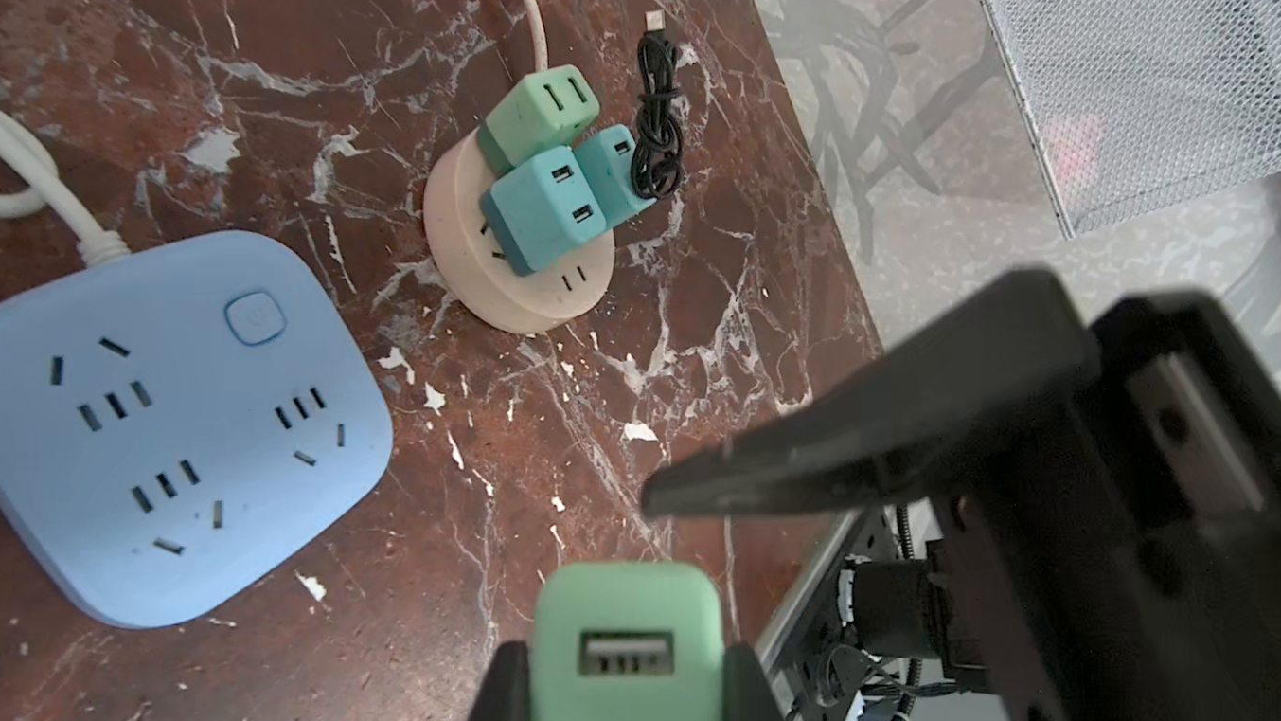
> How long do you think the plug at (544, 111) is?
5.7 cm
